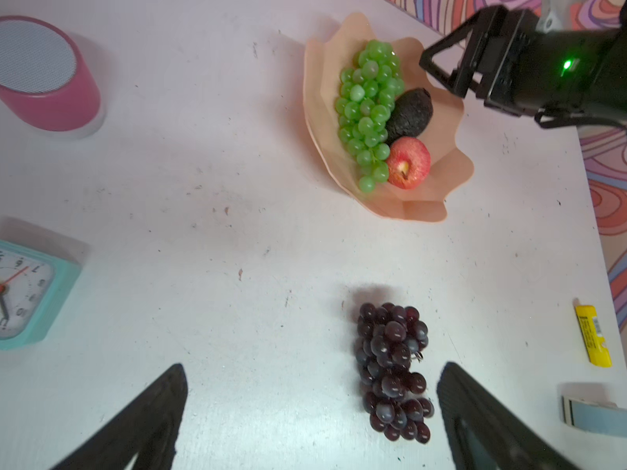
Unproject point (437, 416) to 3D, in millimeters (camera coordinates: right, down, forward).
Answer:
(156, 213, 335)

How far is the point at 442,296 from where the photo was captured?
0.38 m

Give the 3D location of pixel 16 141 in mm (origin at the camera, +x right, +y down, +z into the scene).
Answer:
(-247, -73, 214)

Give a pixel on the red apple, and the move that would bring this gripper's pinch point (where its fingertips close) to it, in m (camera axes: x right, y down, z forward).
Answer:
(408, 163), offset (0.118, -0.132, 0.228)

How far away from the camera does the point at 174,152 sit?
0.866 feet

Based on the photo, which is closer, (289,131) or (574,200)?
(289,131)

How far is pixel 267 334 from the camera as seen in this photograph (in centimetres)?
26.8

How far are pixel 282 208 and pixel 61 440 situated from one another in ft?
0.83

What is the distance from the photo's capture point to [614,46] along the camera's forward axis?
189 mm

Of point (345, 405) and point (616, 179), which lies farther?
point (616, 179)

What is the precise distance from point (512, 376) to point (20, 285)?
57.3 centimetres

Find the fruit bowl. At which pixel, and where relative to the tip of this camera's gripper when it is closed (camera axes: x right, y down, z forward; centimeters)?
(458, 170), offset (19.6, -13.0, 26.1)

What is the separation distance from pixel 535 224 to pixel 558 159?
0.678 ft

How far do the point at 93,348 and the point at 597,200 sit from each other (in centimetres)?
101.2

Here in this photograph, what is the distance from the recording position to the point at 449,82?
0.27 metres

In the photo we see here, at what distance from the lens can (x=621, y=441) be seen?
48.2 centimetres

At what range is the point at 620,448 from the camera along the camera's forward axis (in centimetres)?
47.7

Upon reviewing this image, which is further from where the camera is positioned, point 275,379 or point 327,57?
point 327,57

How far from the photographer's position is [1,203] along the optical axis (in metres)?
0.20
